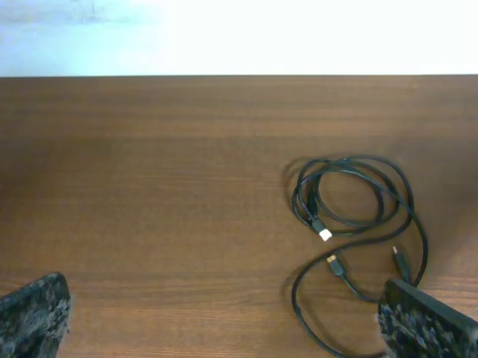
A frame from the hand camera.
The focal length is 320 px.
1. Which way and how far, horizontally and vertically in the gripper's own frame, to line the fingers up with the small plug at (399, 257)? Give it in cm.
The sideways and vertical offset from the gripper's axis to the small plug at (399, 257) is 23.4 centimeters to the right and 22.1 centimeters down.
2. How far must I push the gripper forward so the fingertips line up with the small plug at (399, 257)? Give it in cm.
28.3 centimeters forward.
